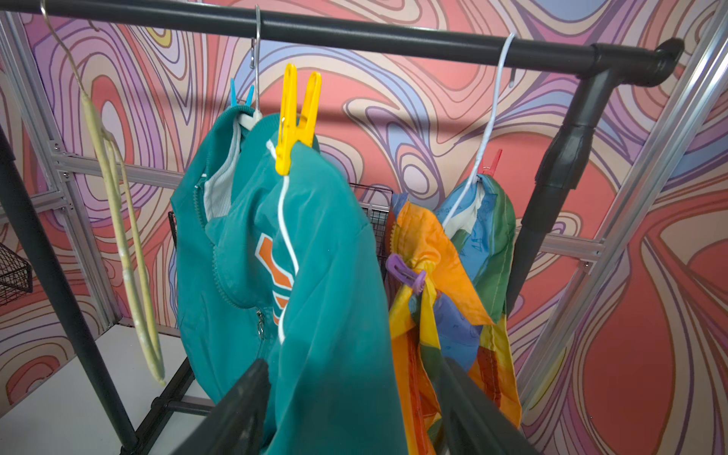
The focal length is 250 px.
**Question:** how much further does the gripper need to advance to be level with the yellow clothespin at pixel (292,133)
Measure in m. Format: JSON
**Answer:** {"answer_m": 0.089}

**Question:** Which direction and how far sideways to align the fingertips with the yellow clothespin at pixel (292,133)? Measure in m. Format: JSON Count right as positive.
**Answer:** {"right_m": -0.036}

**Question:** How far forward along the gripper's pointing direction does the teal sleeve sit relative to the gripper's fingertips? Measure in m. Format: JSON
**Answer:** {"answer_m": 0.006}

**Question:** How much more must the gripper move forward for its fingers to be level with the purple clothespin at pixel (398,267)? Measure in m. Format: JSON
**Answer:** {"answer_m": 0.084}

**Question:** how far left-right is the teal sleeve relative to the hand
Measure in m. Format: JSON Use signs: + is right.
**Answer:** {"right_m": -0.006}

